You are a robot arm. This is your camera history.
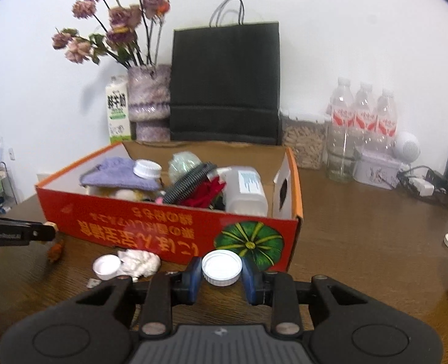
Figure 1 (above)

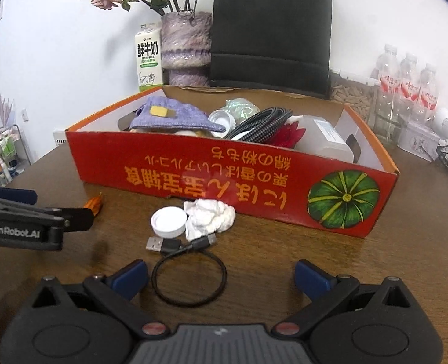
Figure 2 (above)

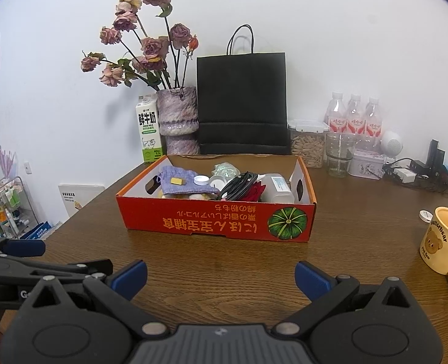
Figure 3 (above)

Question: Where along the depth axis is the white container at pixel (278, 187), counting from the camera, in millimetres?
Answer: 370 mm

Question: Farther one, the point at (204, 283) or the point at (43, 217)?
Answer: the point at (43, 217)

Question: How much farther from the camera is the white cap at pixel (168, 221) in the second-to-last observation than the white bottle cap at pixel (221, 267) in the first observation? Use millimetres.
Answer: 49 mm

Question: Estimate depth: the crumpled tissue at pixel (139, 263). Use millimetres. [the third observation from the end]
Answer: 196 mm

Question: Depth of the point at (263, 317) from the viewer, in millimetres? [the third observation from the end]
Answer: 161 mm

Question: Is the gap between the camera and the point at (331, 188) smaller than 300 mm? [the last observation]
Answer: no

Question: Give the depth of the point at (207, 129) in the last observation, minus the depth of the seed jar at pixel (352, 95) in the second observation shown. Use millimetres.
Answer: 264 mm

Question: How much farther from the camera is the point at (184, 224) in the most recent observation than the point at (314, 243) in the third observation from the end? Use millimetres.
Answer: 111 mm

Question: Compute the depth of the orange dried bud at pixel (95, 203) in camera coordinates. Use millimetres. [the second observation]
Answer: 200 mm

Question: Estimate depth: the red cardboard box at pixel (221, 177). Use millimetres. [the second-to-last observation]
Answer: 185 mm

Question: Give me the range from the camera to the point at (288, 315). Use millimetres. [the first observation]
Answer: 59 mm

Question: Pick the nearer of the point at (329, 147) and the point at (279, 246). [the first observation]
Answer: the point at (279, 246)

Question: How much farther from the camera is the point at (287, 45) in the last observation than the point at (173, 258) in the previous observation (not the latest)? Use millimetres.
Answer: 437 mm

